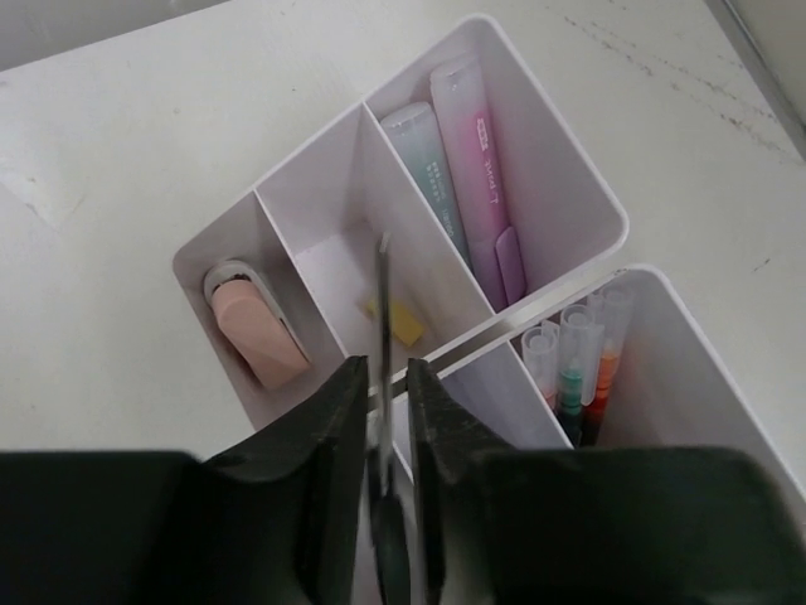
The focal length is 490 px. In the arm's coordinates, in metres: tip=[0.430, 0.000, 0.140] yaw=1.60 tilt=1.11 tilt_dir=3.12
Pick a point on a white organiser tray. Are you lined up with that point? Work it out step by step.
White organiser tray: pixel (556, 139)
Spot straight below the gripper: (374, 387)
Gap right in the image ~ 0.057 m
Gap up in the image ~ 0.075 m
Image right, in the arm's axes = (cos(yaw), sin(yaw)) = (cos(1.60), sin(1.60)) = (-0.029, 1.000)
Image up, in the arm's axes = (-sin(yaw), cos(yaw)) = (-1.000, -0.029)
Move = gap right * image right + gap up * image up = 0.057 * (-0.029, 1.000) + 0.075 * (-1.000, -0.029) = (-0.077, 0.055) m
Goal = tip + move = (0.430, 0.000) + (-0.077, 0.055) = (0.353, 0.055) m
Length of the move = sqrt((-0.077)**2 + 0.055**2) = 0.095 m
Lined up (within 0.02 m)? 0.095 >= 0.02, so no
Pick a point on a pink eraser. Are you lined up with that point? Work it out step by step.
Pink eraser: pixel (258, 334)
Spot straight below the gripper: (374, 387)
Gap right in the image ~ -0.052 m
Gap up in the image ~ 0.021 m
Image right, in the arm's axes = (cos(yaw), sin(yaw)) = (cos(1.60), sin(1.60)) = (-0.029, 1.000)
Image up, in the arm's axes = (-sin(yaw), cos(yaw)) = (-1.000, -0.029)
Move = gap right * image right + gap up * image up = -0.052 * (-0.029, 1.000) + 0.021 * (-1.000, -0.029) = (-0.019, -0.053) m
Goal = tip + move = (0.430, 0.000) + (-0.019, -0.053) = (0.411, -0.053) m
Length of the move = sqrt((-0.019)**2 + (-0.053)**2) = 0.056 m
Lined up (within 0.02 m)? 0.056 >= 0.02, so no
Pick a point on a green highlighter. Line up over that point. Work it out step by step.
Green highlighter: pixel (427, 164)
Spot straight below the gripper: (374, 387)
Gap right in the image ~ 0.017 m
Gap up in the image ~ 0.082 m
Image right, in the arm's axes = (cos(yaw), sin(yaw)) = (cos(1.60), sin(1.60)) = (-0.029, 1.000)
Image up, in the arm's axes = (-sin(yaw), cos(yaw)) = (-1.000, -0.029)
Move = gap right * image right + gap up * image up = 0.017 * (-0.029, 1.000) + 0.082 * (-1.000, -0.029) = (-0.082, 0.015) m
Goal = tip + move = (0.430, 0.000) + (-0.082, 0.015) = (0.348, 0.015) m
Length of the move = sqrt((-0.082)**2 + 0.015**2) = 0.083 m
Lined up to begin with (within 0.02 m)? 0.083 >= 0.02, so no
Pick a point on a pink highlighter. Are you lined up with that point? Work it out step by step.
Pink highlighter: pixel (479, 164)
Spot straight below the gripper: (374, 387)
Gap right in the image ~ 0.038 m
Gap up in the image ~ 0.083 m
Image right, in the arm's axes = (cos(yaw), sin(yaw)) = (cos(1.60), sin(1.60)) = (-0.029, 1.000)
Image up, in the arm's axes = (-sin(yaw), cos(yaw)) = (-1.000, -0.029)
Move = gap right * image right + gap up * image up = 0.038 * (-0.029, 1.000) + 0.083 * (-1.000, -0.029) = (-0.084, 0.036) m
Goal = tip + move = (0.430, 0.000) + (-0.084, 0.036) = (0.346, 0.036) m
Length of the move = sqrt((-0.084)**2 + 0.036**2) = 0.091 m
Lined up (within 0.02 m)? 0.091 >= 0.02, so no
